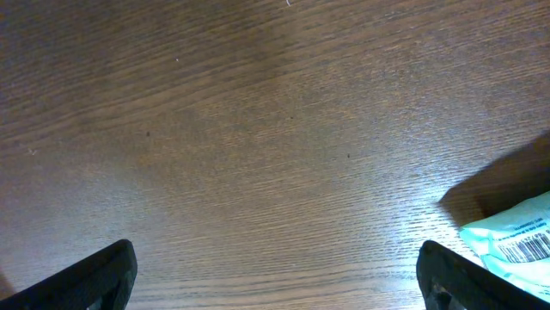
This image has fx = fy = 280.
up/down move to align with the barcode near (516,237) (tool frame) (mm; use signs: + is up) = -36
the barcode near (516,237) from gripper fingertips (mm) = 150
